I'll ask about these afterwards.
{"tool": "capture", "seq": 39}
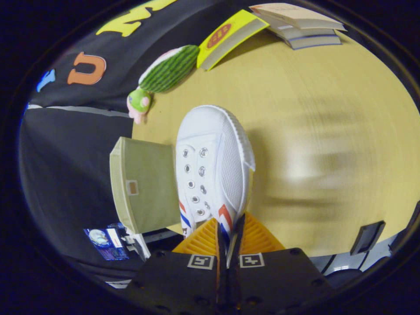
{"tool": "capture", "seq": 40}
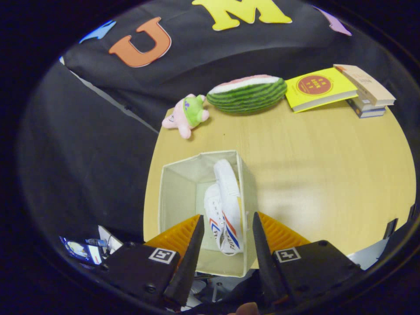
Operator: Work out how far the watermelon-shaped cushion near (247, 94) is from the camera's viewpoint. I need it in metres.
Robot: 0.413 m
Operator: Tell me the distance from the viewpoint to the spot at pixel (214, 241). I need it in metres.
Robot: 0.346 m
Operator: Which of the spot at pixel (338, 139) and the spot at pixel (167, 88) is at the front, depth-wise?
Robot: the spot at pixel (338, 139)
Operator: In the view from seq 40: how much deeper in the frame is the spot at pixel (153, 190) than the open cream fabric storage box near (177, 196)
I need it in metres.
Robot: 0.225 m
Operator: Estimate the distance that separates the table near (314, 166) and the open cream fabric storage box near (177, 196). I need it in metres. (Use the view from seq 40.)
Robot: 0.394 m
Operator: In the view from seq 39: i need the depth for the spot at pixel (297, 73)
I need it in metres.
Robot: 0.212 m
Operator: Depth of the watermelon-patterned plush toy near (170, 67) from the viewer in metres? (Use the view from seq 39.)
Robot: 0.378 m
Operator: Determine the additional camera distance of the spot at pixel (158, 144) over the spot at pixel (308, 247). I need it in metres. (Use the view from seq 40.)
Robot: 0.653 m
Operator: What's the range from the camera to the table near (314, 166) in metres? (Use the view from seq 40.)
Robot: 0.330 m
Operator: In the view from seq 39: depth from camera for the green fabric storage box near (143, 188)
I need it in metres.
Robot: 0.341 m
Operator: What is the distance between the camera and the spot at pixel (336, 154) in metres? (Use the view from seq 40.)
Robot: 0.304 m
